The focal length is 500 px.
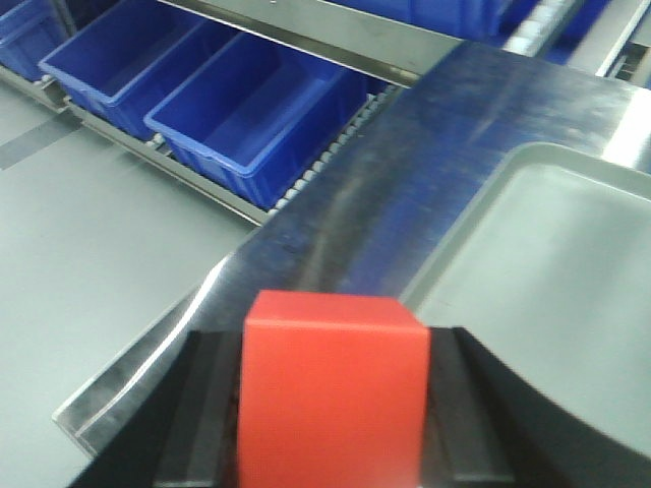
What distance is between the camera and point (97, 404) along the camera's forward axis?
324 millimetres

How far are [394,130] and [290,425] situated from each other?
15.45 inches

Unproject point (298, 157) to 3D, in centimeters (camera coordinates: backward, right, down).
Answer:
(-108.8, -6.1, -15.2)

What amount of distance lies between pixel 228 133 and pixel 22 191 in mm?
912

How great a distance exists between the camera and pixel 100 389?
1.090 feet

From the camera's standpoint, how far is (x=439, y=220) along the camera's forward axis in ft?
1.207

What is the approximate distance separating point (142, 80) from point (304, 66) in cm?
37.4

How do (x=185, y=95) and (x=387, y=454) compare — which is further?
(x=185, y=95)

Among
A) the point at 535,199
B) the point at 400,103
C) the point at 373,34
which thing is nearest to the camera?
the point at 535,199

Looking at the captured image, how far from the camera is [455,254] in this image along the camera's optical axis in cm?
35.9

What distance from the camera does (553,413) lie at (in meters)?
0.080

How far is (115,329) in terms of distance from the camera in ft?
4.206

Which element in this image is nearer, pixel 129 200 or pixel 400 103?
pixel 400 103

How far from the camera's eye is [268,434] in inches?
3.59

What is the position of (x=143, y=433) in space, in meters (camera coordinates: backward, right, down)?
(-0.080, -0.029, 0.033)

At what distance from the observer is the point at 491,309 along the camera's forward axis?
329 millimetres

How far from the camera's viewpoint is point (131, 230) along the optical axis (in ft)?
4.853

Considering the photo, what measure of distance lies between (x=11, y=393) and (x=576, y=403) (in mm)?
1311

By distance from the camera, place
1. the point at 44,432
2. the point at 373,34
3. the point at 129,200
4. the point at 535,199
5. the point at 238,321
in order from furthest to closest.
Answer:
1. the point at 129,200
2. the point at 44,432
3. the point at 373,34
4. the point at 535,199
5. the point at 238,321

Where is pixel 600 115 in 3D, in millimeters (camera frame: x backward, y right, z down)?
(-418, 225, -92)

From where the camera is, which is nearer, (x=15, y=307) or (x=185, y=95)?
(x=185, y=95)

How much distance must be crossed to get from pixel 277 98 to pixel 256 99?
0.047 metres

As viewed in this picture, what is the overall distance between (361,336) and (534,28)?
1.736 ft
